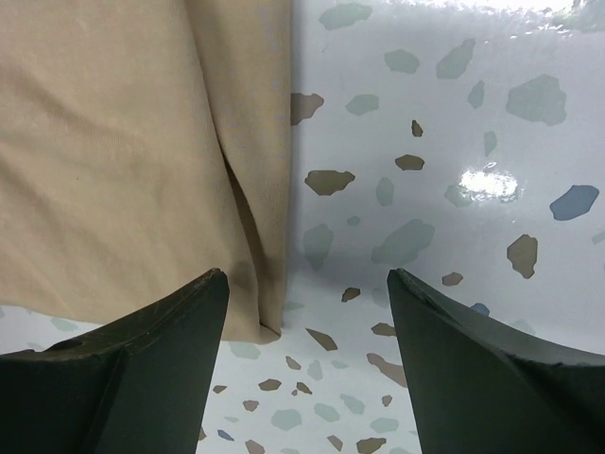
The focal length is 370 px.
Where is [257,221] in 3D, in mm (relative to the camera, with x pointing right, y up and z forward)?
(-21, 5, 152)

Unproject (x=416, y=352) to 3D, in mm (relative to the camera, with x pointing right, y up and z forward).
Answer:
(32, -36, 112)

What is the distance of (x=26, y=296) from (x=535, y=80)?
0.246 meters

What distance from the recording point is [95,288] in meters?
0.176

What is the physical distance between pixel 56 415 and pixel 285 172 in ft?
0.348

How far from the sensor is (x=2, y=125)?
0.159m

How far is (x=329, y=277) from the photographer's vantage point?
16.7 centimetres

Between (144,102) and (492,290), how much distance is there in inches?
6.20

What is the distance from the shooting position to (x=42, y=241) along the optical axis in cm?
17.1

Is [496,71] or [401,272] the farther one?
[401,272]

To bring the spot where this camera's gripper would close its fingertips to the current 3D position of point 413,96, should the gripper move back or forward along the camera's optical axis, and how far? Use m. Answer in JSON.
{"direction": "back", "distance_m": 0.021}

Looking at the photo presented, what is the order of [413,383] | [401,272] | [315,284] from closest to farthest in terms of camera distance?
[413,383] → [401,272] → [315,284]

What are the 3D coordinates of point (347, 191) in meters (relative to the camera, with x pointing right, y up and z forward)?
(0.015, 0.016, 0.148)

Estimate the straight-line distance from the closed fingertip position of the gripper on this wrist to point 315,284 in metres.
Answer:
0.022

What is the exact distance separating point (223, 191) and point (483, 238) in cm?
10.3

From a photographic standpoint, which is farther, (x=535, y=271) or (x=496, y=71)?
(x=535, y=271)

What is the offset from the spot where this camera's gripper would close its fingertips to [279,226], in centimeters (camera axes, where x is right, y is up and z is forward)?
(-1.1, 2.1, 0.4)

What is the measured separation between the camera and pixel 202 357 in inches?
4.59

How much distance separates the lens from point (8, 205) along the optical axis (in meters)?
0.168

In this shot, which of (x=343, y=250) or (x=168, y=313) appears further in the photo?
(x=343, y=250)

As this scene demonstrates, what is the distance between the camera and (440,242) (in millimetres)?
149

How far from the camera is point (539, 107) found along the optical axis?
12.2 centimetres

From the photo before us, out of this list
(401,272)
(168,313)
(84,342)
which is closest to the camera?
(84,342)

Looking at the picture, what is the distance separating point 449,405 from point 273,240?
93mm

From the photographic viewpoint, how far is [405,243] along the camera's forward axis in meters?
0.153

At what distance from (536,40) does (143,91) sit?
0.135 metres

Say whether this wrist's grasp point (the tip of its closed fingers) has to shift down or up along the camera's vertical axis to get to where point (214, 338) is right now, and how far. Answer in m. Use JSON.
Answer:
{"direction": "down", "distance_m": 0.019}
